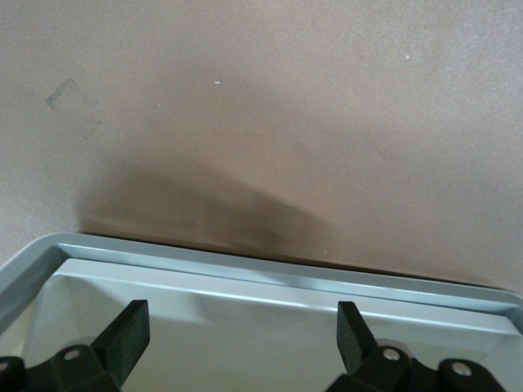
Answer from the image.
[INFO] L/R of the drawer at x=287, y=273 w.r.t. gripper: right
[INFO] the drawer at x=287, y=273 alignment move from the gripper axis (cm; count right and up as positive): (2.3, 2.1)
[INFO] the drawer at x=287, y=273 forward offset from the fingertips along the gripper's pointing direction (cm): 0.9
